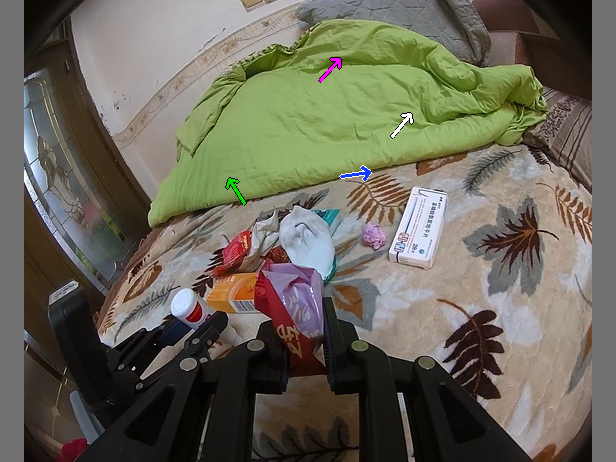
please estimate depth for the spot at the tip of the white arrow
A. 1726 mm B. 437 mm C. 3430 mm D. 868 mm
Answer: B
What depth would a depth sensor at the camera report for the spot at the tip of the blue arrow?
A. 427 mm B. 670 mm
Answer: A
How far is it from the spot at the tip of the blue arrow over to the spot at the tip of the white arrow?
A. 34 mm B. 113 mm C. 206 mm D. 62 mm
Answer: C
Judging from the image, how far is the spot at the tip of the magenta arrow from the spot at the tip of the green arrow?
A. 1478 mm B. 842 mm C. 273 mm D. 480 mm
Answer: D
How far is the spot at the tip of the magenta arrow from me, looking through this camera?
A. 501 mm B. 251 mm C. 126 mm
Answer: A
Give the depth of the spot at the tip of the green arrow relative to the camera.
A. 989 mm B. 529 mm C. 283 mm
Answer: B
